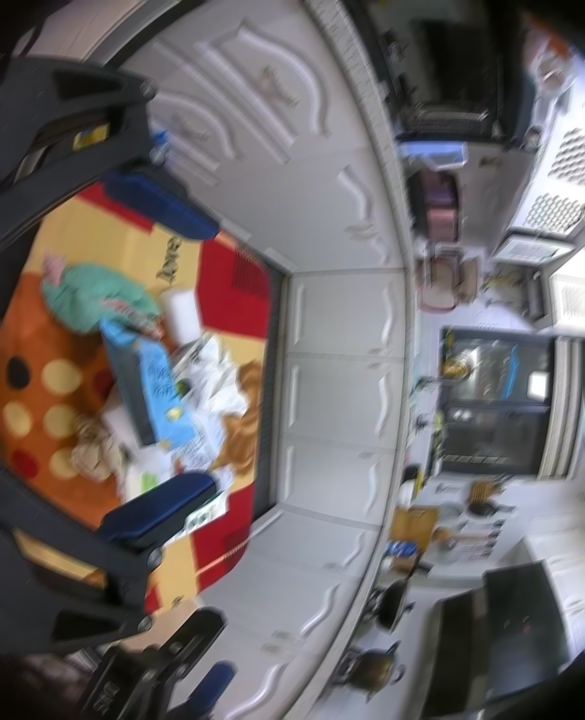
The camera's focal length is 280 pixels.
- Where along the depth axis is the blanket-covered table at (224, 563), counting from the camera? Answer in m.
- 0.4 m
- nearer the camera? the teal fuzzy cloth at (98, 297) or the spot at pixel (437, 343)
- the teal fuzzy cloth at (98, 297)
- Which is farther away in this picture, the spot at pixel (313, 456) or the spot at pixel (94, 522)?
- the spot at pixel (313, 456)
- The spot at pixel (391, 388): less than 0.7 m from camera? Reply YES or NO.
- NO
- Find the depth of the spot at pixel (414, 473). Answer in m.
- 1.5 m
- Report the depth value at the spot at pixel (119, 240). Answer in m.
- 0.2 m
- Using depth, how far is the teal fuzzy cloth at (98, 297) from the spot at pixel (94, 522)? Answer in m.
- 0.2 m
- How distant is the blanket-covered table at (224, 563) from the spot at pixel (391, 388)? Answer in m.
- 1.1 m
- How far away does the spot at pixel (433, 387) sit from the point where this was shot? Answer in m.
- 1.6 m
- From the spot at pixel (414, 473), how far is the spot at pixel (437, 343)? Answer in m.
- 0.9 m
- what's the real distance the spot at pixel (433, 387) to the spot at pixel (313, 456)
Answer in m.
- 0.9 m
